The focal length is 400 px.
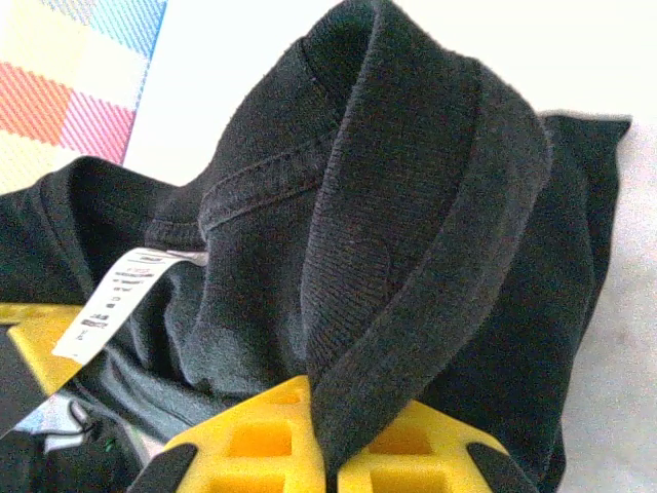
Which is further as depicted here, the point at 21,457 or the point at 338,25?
the point at 21,457

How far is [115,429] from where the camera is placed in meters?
0.461

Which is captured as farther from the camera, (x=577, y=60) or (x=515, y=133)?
(x=577, y=60)

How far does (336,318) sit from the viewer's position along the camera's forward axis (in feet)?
0.213

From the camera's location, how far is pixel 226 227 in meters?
0.094

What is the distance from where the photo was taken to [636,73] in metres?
0.167

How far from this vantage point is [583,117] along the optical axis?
175 millimetres

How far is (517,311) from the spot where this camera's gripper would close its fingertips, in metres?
0.086

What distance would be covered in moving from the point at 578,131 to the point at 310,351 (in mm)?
166

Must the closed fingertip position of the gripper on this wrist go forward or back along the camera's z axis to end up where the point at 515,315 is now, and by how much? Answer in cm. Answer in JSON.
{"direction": "forward", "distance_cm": 5.1}

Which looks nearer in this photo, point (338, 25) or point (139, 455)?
point (338, 25)

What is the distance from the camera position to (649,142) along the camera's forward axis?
6.32 inches

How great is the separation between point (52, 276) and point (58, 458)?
316mm

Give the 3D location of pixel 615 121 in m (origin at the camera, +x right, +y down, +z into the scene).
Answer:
(0.122, -0.053, 0.167)

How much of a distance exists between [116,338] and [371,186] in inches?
6.20

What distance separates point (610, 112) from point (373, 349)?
0.177m

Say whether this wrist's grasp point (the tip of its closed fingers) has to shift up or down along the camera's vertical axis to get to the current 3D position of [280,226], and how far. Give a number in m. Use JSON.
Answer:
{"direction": "up", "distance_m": 0.040}

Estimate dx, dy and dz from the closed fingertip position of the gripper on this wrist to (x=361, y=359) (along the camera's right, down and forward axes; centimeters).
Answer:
(0.4, -1.8, -3.3)

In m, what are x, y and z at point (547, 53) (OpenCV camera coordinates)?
(0.109, -0.094, 0.193)

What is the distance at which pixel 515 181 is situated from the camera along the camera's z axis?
62mm

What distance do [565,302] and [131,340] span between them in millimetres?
170

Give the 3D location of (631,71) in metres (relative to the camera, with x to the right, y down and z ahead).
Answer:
(0.130, -0.074, 0.168)

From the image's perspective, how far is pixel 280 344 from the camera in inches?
3.94

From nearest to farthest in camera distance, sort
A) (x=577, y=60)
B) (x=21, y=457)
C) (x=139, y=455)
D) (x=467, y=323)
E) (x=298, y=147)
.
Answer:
(x=467, y=323) → (x=298, y=147) → (x=577, y=60) → (x=21, y=457) → (x=139, y=455)

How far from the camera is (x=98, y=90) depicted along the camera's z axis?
601mm

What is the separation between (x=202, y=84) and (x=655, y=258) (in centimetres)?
44.3

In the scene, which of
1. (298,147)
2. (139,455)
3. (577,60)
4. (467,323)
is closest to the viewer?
(467,323)
